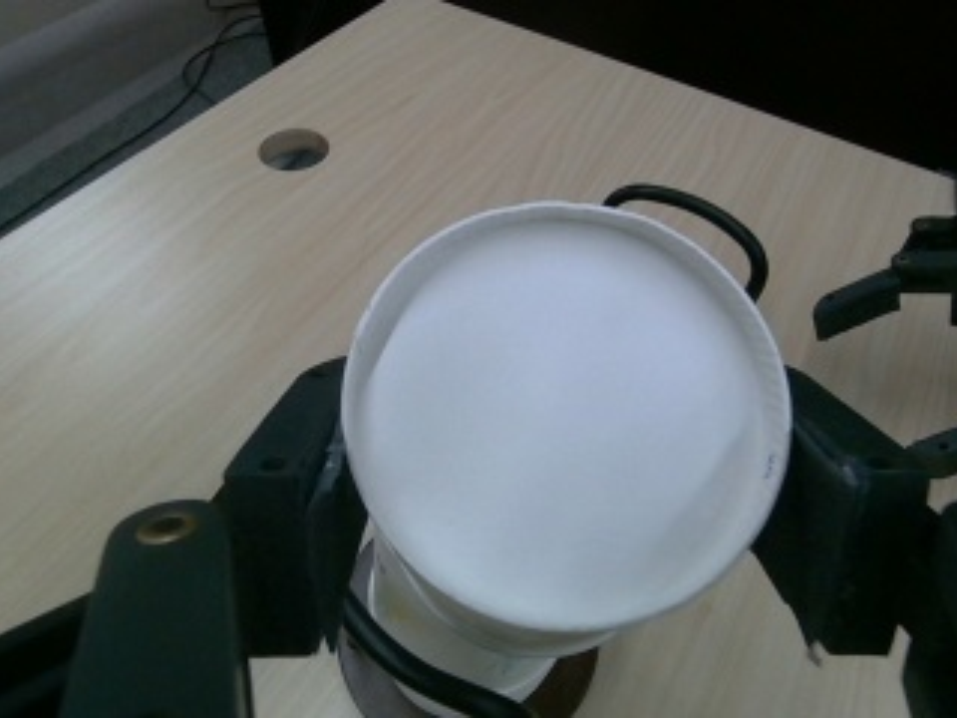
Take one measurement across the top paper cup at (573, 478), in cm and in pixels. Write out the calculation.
Real size ≈ 5.2 cm
Opposite edges: (434, 235), (651, 614)
Size in pixels = sqrt((651 - 434)^2 + (614 - 235)^2) = 437 px
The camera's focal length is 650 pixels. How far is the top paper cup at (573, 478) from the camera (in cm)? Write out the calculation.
Distance = focal length * real size / size in pixels = 650 * 5.2 / 437 = 7.7 cm
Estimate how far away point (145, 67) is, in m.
1.710
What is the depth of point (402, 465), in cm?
7.7
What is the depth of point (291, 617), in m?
0.072
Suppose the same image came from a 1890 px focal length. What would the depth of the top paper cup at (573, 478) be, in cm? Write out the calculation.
Distance = focal length * real size / size in pixels = 1890 * 5.2 / 437 = 22.5 cm
